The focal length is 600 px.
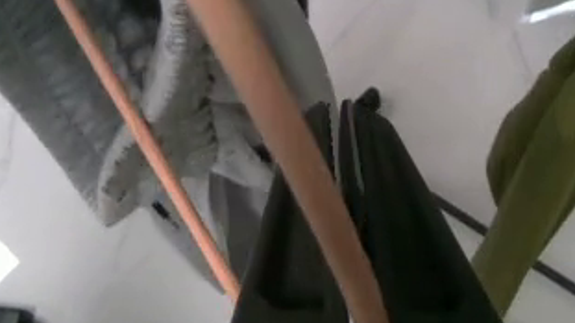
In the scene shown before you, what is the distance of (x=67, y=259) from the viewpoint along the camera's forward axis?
1179mm

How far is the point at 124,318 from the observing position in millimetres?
1121

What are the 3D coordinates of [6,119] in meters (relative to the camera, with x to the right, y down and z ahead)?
(-0.638, -0.098, 1.342)

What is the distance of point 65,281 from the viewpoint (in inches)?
45.65

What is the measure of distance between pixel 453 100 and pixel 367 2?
1.074 ft

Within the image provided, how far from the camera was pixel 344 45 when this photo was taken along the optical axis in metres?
1.35

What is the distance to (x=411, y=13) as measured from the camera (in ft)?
4.49

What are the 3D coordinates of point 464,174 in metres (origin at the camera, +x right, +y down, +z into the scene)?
(0.352, 0.024, 1.184)

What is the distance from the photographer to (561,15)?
129.4 centimetres

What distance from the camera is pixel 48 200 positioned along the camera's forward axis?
1.24 metres

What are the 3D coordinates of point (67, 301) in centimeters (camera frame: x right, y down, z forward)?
(-41.9, 26.7, 114.0)

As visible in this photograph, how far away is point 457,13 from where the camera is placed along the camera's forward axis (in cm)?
135.3

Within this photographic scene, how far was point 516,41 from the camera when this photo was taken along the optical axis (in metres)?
1.30
